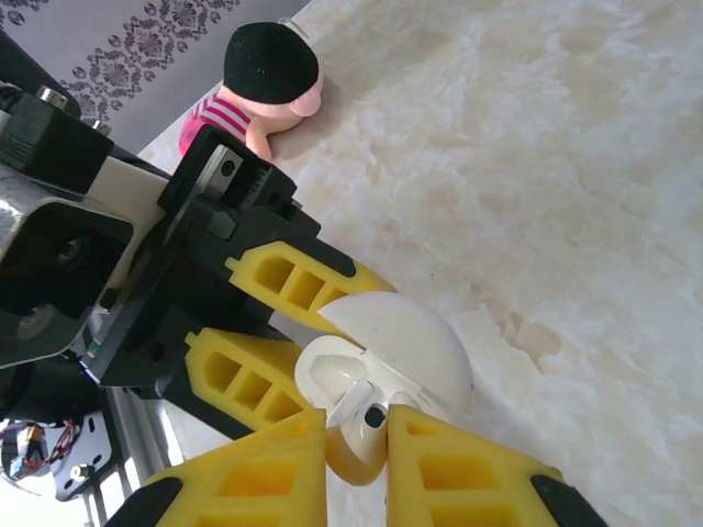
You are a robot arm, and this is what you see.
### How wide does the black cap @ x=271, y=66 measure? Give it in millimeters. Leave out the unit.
94

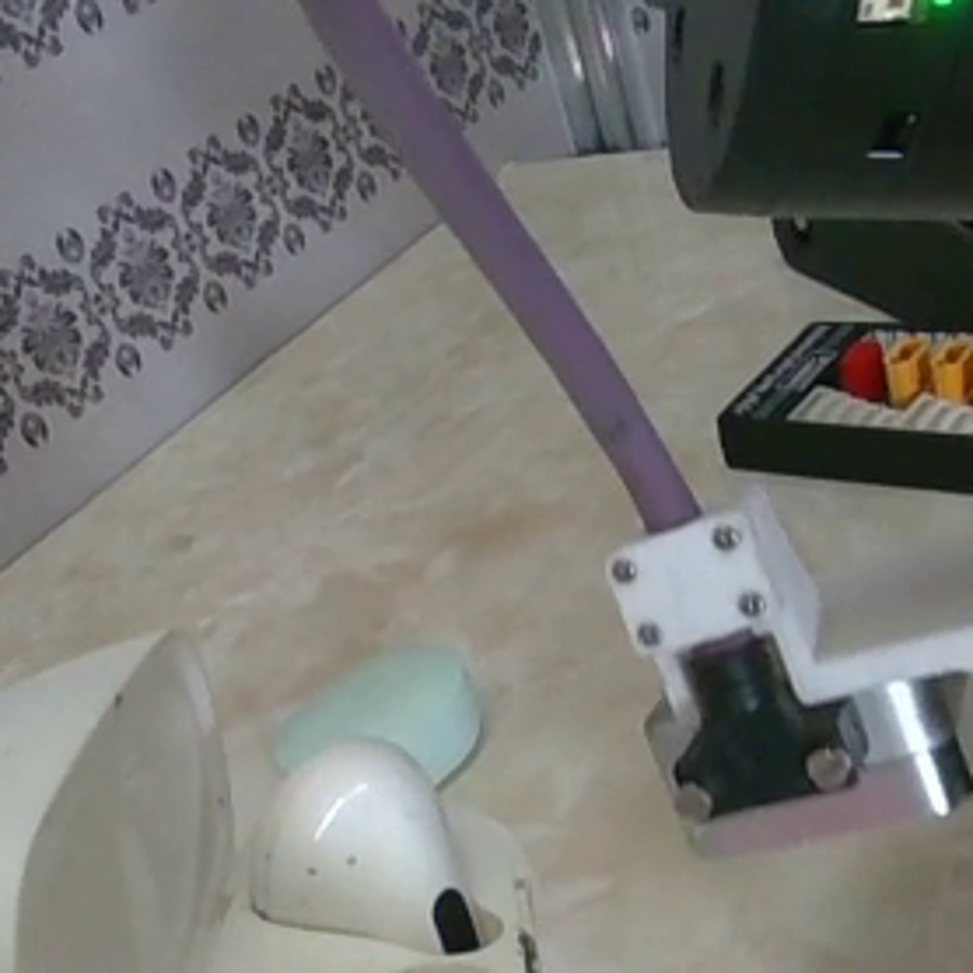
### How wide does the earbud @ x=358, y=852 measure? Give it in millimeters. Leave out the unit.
13

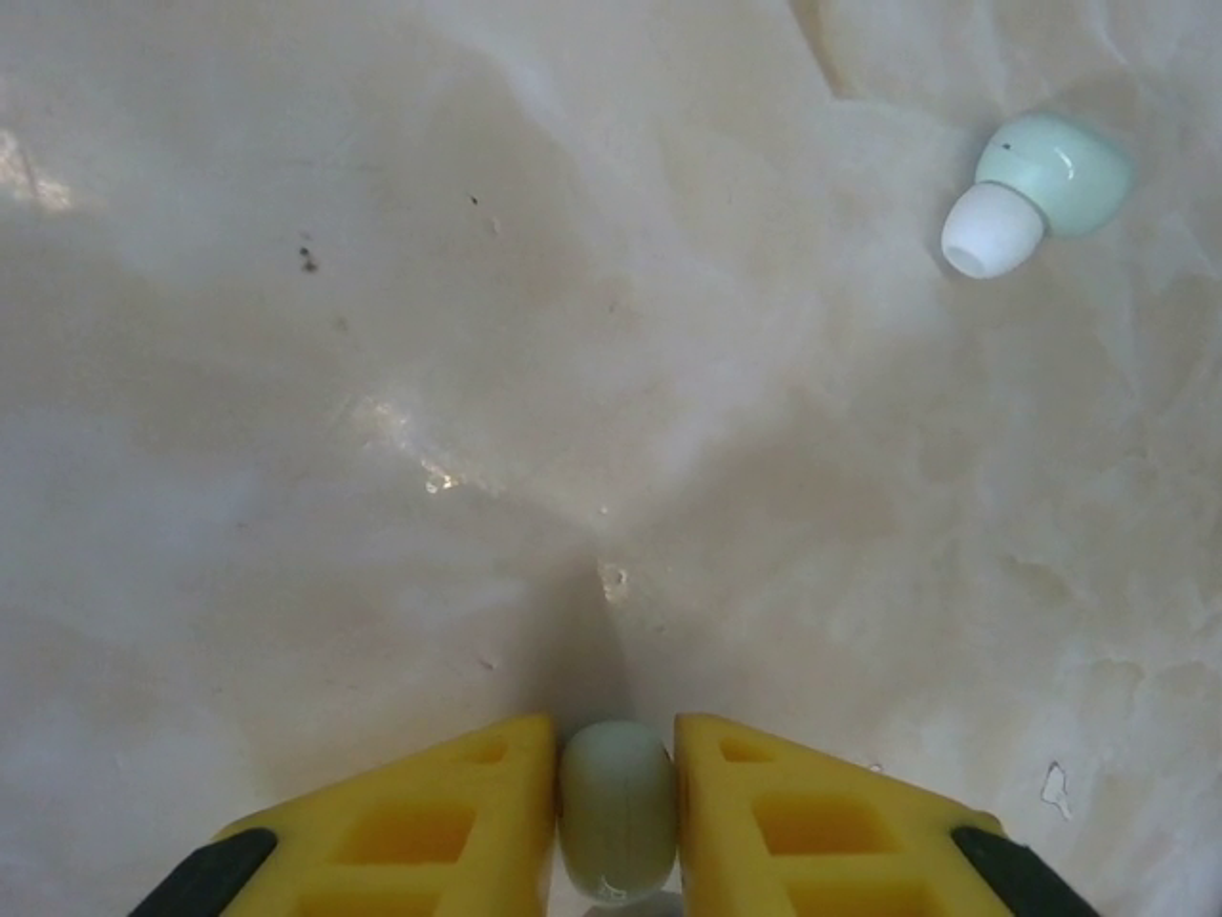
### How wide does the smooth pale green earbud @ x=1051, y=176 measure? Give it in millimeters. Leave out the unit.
17

